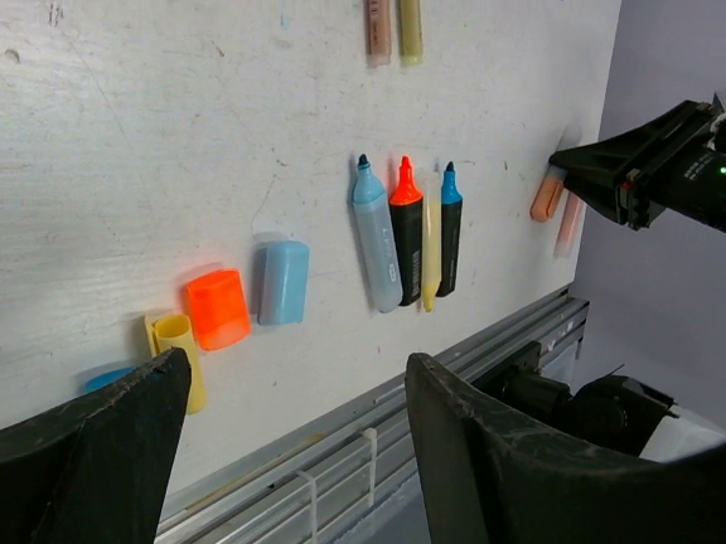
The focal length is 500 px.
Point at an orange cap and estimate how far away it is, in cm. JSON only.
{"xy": [218, 309], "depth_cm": 22.0}
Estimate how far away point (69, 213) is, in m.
0.177
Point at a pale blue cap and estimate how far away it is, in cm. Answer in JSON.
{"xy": [282, 281], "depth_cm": 24.0}
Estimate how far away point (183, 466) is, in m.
0.241
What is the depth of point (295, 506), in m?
0.323
